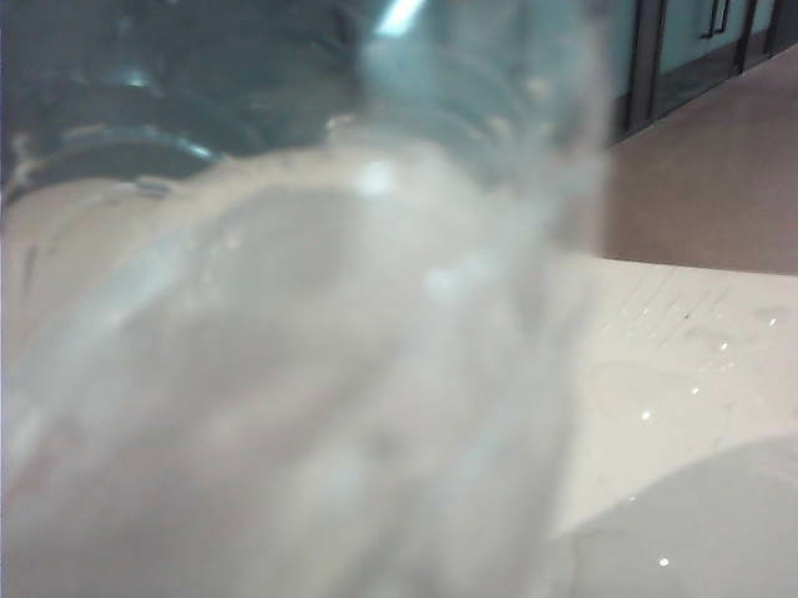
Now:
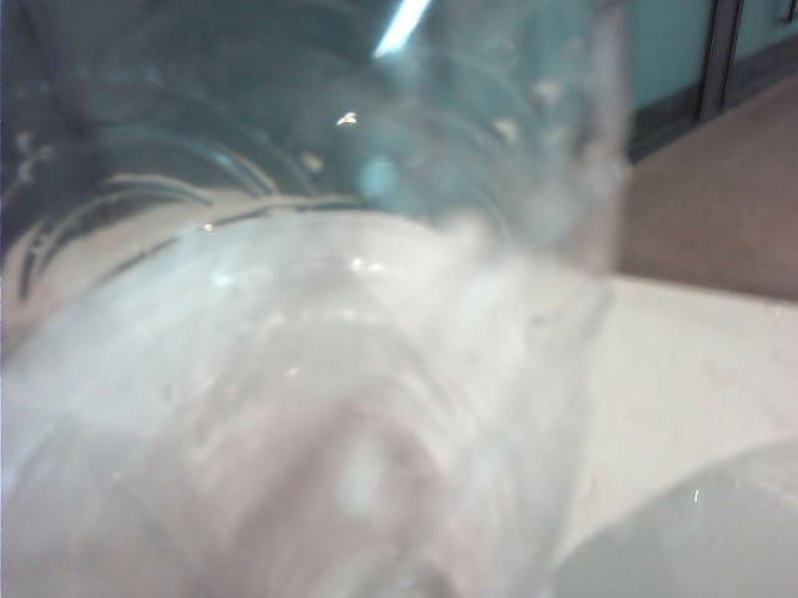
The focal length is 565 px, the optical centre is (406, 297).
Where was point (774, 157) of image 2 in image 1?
[696, 163]
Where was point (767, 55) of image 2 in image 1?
[692, 68]
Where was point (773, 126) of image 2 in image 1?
[697, 134]
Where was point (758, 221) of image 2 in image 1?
[677, 222]
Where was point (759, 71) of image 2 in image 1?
[686, 83]
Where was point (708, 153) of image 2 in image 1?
[635, 161]
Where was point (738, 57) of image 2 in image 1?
[664, 70]
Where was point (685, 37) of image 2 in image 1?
[610, 52]
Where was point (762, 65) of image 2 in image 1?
[688, 77]
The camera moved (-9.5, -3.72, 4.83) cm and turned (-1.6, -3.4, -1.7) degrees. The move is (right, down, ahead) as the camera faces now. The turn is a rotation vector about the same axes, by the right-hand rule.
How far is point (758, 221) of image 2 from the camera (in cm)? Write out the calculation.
Same point in image 1: (677, 222)
Lens distortion: small
Corrected for the turn = (677, 222) rotated by (1.6, 3.4, 1.7) degrees = (723, 212)
Parallax in x = 723 - 758 = -35 px
Pixels from centre = 723 - 406 = 317 px
Depth = (focal length × move right - pixels from centre × move ahead) / parallax = (565 × (-9.5) - 317 × 4.83) / (-35) = (-5367.5 - 1531.11) / (-35) = -6898.61 / (-35) = 197.1 cm
